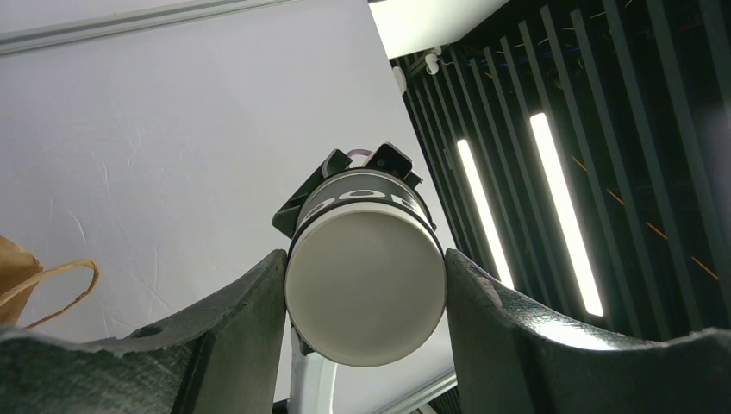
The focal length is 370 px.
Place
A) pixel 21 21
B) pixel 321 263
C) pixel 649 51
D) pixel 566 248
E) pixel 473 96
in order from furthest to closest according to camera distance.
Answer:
pixel 473 96 > pixel 566 248 > pixel 649 51 > pixel 21 21 > pixel 321 263

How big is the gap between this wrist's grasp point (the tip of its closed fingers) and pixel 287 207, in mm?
202

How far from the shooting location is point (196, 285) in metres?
0.797

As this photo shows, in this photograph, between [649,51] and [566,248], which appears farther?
[566,248]

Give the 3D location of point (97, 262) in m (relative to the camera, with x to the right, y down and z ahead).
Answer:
(-0.548, 0.109, 0.739)

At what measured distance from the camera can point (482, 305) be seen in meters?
0.092

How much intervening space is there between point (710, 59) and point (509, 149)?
1.546 meters

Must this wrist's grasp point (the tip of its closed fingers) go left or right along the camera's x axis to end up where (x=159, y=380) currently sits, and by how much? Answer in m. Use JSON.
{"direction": "left", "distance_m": 0.029}

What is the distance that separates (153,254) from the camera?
0.772 m

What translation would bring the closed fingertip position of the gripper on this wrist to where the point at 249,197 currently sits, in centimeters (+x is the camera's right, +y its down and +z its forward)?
(-27.1, -4.4, 68.5)

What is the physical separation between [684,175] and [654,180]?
159mm

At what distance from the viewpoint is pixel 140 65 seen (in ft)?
2.524

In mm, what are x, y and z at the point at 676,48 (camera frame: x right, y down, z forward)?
(1716, -898, 2078)

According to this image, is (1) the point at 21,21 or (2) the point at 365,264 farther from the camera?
(1) the point at 21,21

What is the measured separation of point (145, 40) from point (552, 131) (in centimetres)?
292.9

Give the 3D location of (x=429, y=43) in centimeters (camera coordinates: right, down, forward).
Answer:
(52.9, -149.6, 337.4)

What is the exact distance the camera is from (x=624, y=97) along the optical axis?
8.330 feet

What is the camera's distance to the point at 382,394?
0.873 meters

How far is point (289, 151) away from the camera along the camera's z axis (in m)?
0.865

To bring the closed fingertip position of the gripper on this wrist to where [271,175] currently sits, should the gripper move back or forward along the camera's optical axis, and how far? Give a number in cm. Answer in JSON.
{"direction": "forward", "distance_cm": 70.2}

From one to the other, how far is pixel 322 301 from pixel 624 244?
10.523ft

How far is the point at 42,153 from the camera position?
0.713 meters

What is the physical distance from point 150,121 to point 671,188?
2840mm

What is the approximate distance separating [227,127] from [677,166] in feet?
8.923

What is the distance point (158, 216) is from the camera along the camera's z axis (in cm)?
77.6

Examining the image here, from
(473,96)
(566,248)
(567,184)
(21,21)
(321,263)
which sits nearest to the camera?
(321,263)
